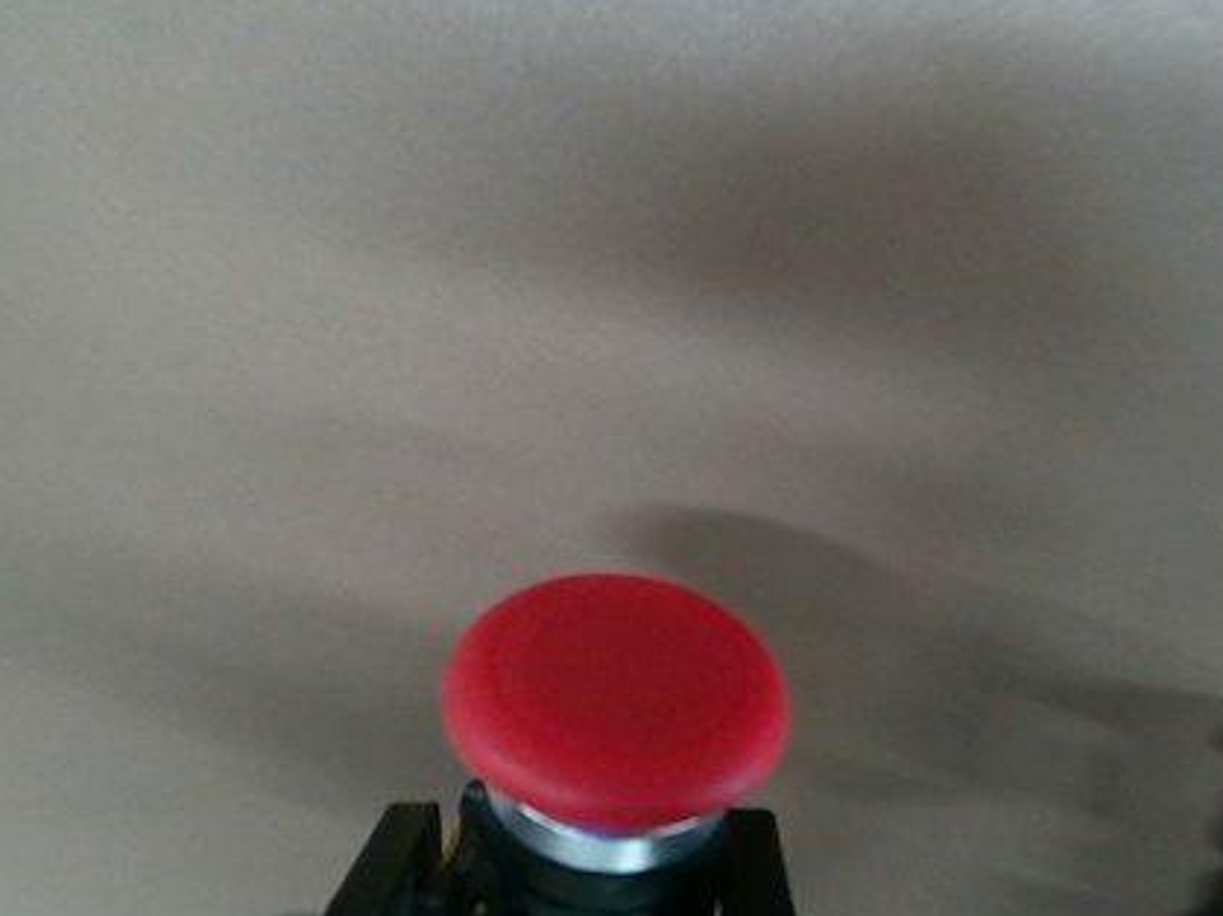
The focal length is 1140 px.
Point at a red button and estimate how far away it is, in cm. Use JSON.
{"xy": [610, 700], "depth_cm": 12.6}
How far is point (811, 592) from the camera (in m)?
0.180
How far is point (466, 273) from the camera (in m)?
0.174
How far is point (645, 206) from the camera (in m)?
0.164
